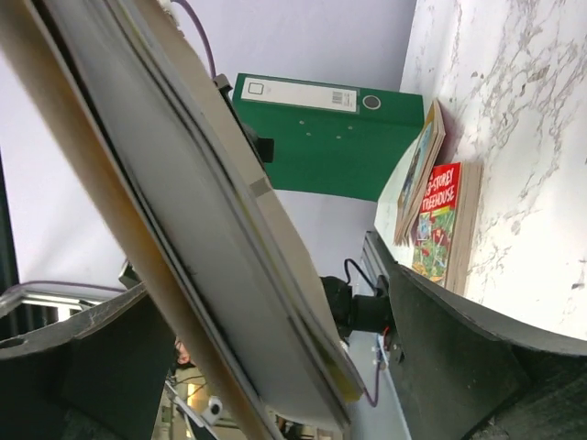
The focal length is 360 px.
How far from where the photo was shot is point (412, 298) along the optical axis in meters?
0.120

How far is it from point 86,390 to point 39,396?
0.050ft

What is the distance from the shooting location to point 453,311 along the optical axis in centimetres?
9.3

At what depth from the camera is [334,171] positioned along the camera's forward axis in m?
0.748

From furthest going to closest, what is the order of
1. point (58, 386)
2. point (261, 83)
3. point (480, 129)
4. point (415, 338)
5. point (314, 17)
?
point (314, 17)
point (261, 83)
point (480, 129)
point (415, 338)
point (58, 386)

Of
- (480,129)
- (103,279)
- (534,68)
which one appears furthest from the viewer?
(103,279)

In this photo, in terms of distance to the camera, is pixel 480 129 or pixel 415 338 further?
pixel 480 129

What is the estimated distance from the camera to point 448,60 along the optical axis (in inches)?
20.18

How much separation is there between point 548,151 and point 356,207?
2.018ft

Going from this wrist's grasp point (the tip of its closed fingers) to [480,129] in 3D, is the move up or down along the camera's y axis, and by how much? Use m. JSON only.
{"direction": "up", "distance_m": 0.123}

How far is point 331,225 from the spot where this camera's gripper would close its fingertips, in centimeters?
77.3

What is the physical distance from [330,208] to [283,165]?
0.680 feet

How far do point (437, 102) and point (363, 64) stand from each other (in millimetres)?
314

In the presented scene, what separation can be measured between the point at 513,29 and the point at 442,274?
0.861 ft

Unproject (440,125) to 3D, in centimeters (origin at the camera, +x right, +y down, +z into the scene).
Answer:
(19.5, -12.6, 46.8)

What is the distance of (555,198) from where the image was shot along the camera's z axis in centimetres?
27.3

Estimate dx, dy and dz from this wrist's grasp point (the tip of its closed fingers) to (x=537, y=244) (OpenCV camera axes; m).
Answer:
(0.201, -0.002, 0.138)

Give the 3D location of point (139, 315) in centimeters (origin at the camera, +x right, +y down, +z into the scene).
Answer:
(-4.4, 2.7, 10.2)

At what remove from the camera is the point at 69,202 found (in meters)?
0.895

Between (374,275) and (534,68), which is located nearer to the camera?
(534,68)

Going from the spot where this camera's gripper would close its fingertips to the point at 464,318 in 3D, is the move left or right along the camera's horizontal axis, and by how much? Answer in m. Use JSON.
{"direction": "right", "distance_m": 0.044}

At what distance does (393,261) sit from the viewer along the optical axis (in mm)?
669

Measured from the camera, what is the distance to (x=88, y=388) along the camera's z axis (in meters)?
0.077

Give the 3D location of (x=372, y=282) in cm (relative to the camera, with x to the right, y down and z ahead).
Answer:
(17.6, 13.5, 78.0)

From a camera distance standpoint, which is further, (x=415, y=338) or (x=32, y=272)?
(x=32, y=272)

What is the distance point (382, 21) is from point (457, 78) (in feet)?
1.219

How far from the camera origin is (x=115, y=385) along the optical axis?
0.289 ft
